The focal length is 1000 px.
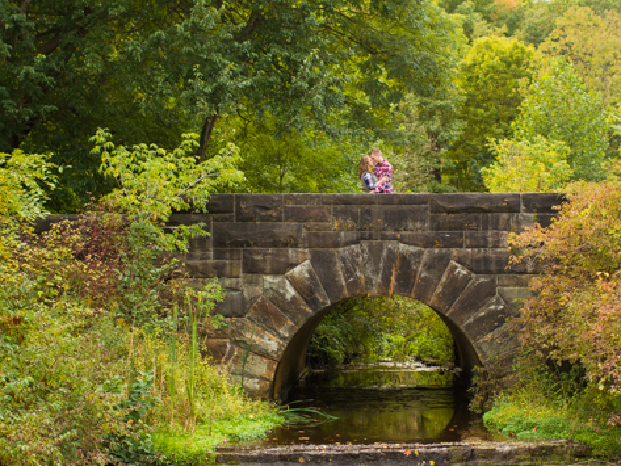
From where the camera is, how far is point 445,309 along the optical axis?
11.0 m

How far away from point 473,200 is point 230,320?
2989 millimetres

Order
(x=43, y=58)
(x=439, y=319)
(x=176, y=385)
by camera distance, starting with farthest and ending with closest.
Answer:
(x=439, y=319) → (x=43, y=58) → (x=176, y=385)

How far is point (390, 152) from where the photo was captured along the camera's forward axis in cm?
2490

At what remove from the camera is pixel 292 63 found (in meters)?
15.4

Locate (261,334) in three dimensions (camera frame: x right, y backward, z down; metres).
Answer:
(-0.53, -11.13, 1.12)

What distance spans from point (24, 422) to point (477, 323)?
5653mm

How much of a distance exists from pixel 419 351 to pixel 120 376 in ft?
54.8

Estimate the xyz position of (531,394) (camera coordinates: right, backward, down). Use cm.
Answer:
(235, -1049, 172)

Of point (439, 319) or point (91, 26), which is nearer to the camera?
point (91, 26)

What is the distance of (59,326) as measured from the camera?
796 centimetres

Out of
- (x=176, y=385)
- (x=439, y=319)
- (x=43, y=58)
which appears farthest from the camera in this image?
(x=439, y=319)

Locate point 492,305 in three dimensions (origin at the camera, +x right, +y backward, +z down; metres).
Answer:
(2.01, -10.90, 0.79)

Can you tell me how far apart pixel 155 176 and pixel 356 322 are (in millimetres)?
10818

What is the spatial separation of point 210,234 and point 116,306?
1533mm

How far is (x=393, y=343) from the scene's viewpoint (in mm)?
25077

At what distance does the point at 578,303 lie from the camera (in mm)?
8633

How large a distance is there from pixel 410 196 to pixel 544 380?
2.47 metres

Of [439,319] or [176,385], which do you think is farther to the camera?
[439,319]

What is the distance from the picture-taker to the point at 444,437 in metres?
10.5

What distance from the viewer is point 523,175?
1661cm

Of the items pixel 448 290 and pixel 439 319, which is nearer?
pixel 448 290

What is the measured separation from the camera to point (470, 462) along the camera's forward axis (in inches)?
345
